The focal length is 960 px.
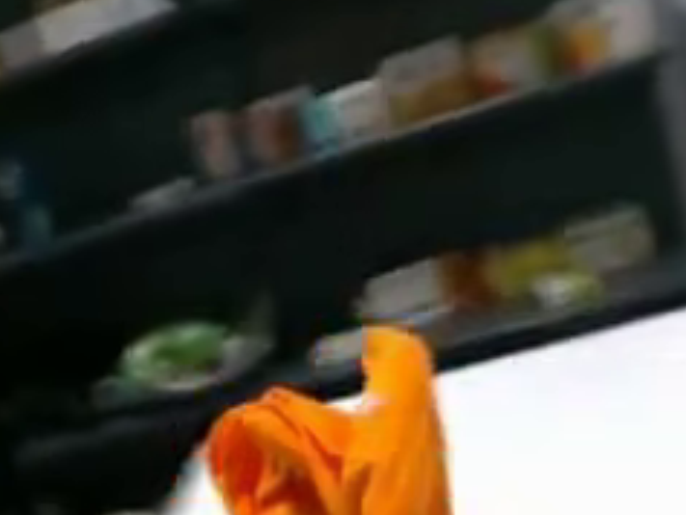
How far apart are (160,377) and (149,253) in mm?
316

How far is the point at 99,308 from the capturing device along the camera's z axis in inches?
79.71

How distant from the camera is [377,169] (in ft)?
6.22

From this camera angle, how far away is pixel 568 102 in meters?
1.82

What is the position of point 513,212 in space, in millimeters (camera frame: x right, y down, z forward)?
(332, -83, 1898)

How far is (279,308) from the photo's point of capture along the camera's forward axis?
1993mm

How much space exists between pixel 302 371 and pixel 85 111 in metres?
0.69

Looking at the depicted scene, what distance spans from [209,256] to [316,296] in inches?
9.28

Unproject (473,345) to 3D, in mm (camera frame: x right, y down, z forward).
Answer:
(230, 160, 1699)

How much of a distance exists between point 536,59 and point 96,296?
100.5 centimetres

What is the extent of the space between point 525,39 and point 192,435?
940 millimetres

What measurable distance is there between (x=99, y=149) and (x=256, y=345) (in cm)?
51.9

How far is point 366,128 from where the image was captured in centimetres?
178.6

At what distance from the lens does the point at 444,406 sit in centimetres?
66.7

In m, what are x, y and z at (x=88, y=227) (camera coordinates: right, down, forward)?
(-0.512, -0.058, 1.916)

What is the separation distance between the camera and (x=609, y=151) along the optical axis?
6.068ft

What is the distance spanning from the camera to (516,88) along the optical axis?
1741 millimetres

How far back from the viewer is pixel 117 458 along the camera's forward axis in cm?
182.9
